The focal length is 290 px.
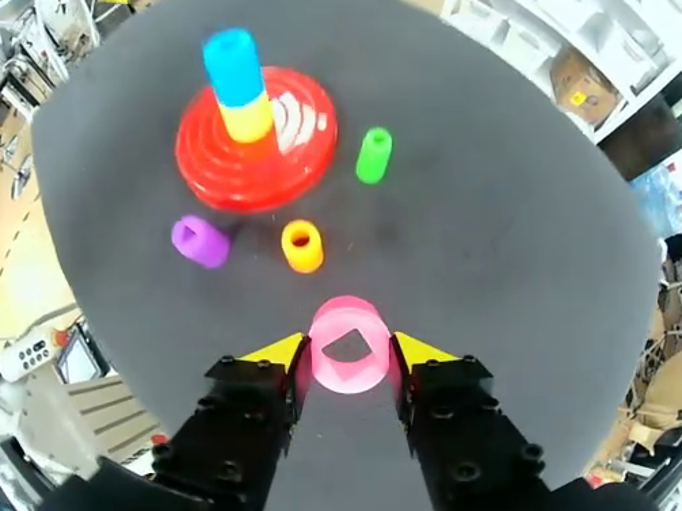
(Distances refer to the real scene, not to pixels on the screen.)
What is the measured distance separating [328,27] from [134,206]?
1.160 ft

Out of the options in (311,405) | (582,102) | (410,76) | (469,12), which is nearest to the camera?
(311,405)

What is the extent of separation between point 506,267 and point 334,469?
0.876 feet

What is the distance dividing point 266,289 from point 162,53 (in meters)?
0.417

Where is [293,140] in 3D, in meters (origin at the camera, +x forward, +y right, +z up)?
(0.254, -0.046, 0.108)

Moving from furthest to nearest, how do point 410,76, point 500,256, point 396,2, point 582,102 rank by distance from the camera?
point 582,102 → point 396,2 → point 410,76 → point 500,256

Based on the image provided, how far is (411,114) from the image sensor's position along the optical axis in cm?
29.2

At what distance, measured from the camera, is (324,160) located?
0.258 meters

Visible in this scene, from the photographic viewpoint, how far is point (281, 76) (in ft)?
0.886

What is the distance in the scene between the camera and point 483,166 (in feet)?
0.932

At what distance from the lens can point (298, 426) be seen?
0.746ft

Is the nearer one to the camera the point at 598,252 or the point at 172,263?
the point at 172,263

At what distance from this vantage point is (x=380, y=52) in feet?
1.021

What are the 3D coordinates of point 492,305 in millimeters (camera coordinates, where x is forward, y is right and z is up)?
(255, 150, -53)

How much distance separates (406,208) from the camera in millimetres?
270

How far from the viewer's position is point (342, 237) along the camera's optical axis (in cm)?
26.2

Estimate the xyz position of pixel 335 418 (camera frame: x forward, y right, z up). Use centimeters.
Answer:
(23.0, -0.7, -14.8)

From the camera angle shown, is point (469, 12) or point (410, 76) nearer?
point (410, 76)

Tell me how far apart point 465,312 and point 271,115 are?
262mm

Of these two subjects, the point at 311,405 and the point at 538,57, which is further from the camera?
the point at 538,57

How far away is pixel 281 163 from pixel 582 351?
0.407m

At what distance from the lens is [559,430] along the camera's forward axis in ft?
0.737

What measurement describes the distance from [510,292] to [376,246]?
150mm
